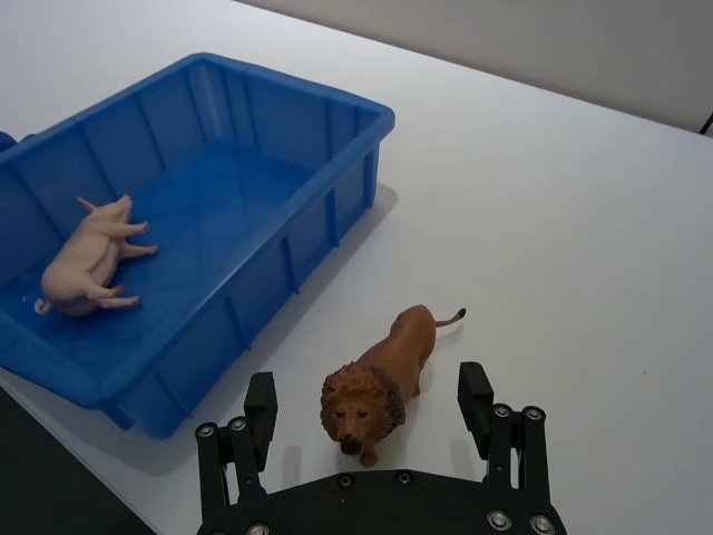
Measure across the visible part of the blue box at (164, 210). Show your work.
Real span ≈ 18.1 cm
Edge pixels: (62, 121), (278, 310)
Span in pixels = √((278 - 62)² + (310 - 121)²) = 287 px
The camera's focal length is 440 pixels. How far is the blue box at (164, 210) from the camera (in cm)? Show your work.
Depth = focal length × real span / span in pixels = 440 × 18.1 / 287 = 27.7 cm
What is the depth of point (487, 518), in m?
0.100
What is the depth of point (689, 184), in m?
0.361
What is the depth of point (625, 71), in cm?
41.9
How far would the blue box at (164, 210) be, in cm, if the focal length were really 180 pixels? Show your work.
Depth = focal length × real span / span in pixels = 180 × 18.1 / 287 = 11.4 cm
